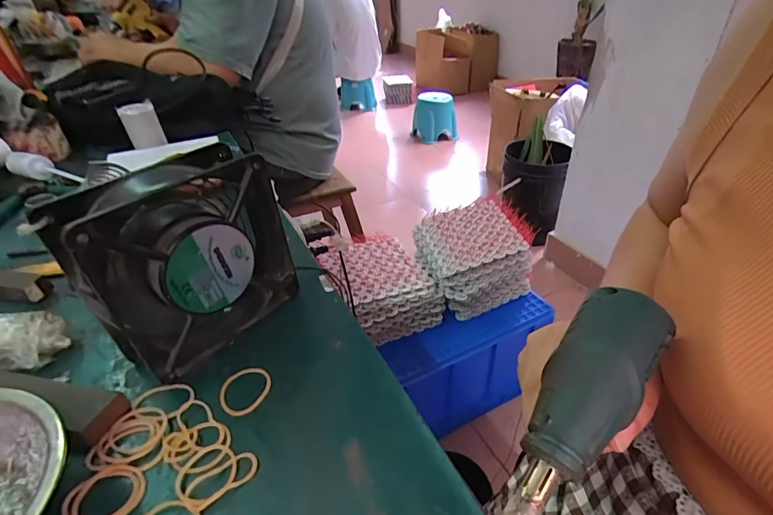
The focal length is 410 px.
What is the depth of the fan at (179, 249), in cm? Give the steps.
Opposite edges: (42, 242), (264, 165)
True size ~ 15.8 cm
Apparent size = sqrt((264 - 42)**2 + (242 - 165)**2) = 235 px
Depth = focal length * true size / apparent size = 410 * 15.8 / 235 = 27.6 cm
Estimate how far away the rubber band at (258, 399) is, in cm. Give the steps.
Opposite edges: (219, 392), (270, 391)
True size ~ 3.3 cm
Apparent size = sqrt((270 - 219)**2 + (392 - 391)**2) = 51 px
Depth = focal length * true size / apparent size = 410 * 3.3 / 51 = 26.5 cm
